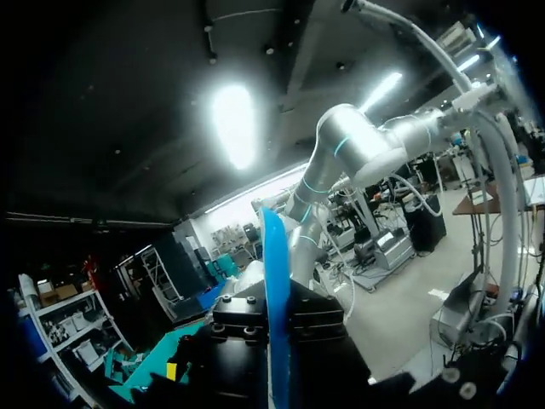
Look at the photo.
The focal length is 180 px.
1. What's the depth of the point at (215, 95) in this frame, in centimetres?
175.6 centimetres
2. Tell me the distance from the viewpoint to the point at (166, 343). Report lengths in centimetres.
50.6 centimetres
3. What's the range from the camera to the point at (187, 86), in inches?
56.3 inches
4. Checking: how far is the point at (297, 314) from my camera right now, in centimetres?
7.0 centimetres
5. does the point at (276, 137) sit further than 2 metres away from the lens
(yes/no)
yes
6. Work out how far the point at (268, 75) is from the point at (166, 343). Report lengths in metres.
2.670 metres
